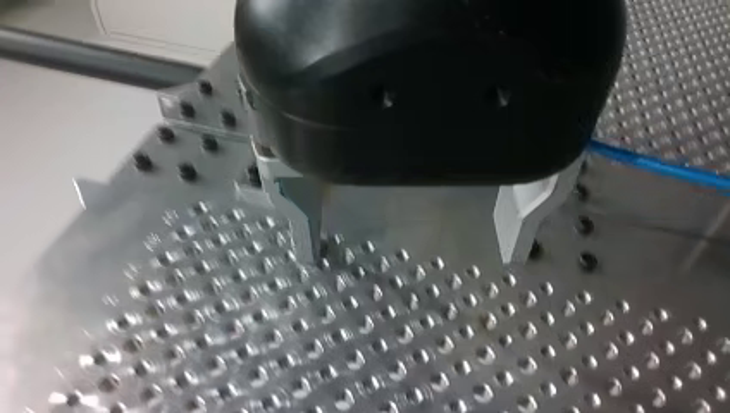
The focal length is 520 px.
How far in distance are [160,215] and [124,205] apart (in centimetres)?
2.3

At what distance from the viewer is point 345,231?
303mm

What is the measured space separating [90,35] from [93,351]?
1.828 metres

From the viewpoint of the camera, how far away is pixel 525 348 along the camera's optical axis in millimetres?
258

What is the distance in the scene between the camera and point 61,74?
5.182 ft

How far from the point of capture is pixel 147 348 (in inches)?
9.43

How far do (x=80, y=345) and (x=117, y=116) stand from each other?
140.8cm

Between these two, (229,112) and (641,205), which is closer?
(641,205)

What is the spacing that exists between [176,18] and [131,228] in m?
1.580

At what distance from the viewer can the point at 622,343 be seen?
26.4 centimetres

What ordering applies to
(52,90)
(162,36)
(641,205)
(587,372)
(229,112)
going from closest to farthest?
(587,372)
(641,205)
(229,112)
(52,90)
(162,36)

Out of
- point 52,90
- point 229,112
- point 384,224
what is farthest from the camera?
point 52,90

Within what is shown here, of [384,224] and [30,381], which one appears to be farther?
[384,224]

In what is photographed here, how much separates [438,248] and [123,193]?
188 mm

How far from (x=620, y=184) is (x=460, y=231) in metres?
0.126

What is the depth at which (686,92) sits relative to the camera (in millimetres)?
447

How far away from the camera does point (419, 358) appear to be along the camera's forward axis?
0.250 meters

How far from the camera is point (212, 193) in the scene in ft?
1.034

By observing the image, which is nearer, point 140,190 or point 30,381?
point 30,381

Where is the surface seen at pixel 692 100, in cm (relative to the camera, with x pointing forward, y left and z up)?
(43.9, -27.0, 10.2)

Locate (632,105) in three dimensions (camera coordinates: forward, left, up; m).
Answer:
(0.429, -0.214, 0.096)

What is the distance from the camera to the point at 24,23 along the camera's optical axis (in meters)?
1.762

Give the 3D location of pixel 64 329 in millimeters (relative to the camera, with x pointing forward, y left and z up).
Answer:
(243, 142, -50)
